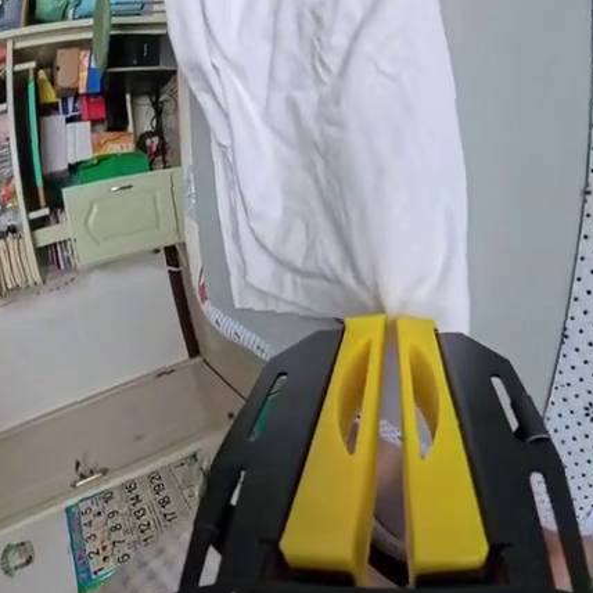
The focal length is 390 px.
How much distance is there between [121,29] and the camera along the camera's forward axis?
214.9 cm

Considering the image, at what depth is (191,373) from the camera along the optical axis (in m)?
3.66

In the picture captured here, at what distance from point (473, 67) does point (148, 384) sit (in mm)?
3816

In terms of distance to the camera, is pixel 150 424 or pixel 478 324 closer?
pixel 478 324

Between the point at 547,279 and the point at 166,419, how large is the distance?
3166 millimetres

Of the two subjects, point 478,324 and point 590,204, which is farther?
point 478,324

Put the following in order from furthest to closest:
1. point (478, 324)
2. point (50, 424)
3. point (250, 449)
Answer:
point (50, 424)
point (478, 324)
point (250, 449)

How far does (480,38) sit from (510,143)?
7.2 cm

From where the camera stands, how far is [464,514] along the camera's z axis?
0.06 meters

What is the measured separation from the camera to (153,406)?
319.7cm

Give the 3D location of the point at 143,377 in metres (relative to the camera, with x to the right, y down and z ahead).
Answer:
(-1.516, 0.745, 3.704)

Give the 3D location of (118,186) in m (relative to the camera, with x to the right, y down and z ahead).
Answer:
(-1.209, -0.734, 2.514)

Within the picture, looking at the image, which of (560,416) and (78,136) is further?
(78,136)

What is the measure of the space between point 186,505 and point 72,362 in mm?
1989

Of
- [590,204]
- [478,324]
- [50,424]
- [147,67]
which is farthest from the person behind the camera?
[50,424]

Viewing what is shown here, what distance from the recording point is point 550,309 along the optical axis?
0.678 ft

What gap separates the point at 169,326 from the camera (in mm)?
3724

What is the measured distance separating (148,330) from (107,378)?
0.61 meters

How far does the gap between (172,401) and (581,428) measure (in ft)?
11.07

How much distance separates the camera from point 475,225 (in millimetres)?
236

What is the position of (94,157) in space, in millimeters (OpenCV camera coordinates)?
(-1467, -986, 2604)

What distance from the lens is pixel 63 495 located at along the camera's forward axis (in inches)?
89.75

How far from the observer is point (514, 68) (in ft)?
0.61
